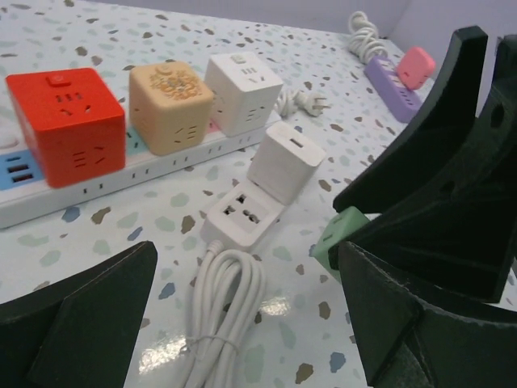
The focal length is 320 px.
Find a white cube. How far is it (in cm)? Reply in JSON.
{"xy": [242, 81], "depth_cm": 30.1}
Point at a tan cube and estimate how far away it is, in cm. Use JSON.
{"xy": [170, 105], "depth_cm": 24.9}
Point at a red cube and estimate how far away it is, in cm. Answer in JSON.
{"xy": [69, 121], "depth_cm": 20.5}
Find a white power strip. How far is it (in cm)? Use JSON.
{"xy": [121, 174], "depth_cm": 27.2}
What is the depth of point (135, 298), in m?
0.123
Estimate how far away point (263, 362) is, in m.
0.238
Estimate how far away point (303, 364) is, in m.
0.247
